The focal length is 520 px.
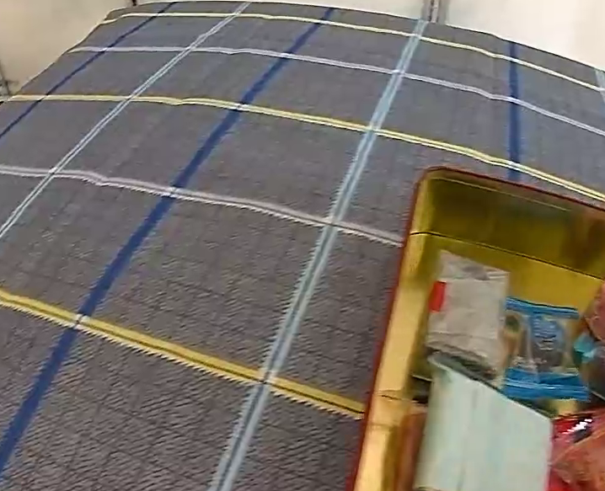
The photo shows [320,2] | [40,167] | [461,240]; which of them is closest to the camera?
[461,240]

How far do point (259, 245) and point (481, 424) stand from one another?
160 mm

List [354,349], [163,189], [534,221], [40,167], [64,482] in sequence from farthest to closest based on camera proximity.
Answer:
[40,167]
[163,189]
[534,221]
[354,349]
[64,482]

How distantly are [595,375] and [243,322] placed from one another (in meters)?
0.17

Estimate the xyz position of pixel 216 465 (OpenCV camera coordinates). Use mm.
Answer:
(-36, 89, 197)

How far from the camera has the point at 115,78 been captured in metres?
0.46

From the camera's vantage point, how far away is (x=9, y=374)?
228 mm

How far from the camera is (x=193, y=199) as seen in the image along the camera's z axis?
12.59 inches

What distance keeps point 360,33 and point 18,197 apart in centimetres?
37.3

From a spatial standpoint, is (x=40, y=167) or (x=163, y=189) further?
(x=40, y=167)

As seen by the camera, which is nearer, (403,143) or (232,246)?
(232,246)

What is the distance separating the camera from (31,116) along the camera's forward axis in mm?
423

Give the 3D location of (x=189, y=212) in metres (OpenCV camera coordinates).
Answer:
(-0.068, -0.021, 0.310)

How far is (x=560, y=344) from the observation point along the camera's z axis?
216mm

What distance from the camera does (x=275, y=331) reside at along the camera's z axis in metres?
0.25

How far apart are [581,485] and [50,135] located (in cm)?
43.4

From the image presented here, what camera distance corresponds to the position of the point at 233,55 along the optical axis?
1.573 feet

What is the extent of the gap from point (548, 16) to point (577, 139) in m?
0.37

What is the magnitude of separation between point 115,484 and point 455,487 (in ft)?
0.45

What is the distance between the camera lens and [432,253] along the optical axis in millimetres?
280

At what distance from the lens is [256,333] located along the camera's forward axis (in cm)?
24.6

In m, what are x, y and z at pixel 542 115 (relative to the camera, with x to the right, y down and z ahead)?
(0.205, -0.123, 0.411)

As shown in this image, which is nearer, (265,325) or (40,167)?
(265,325)
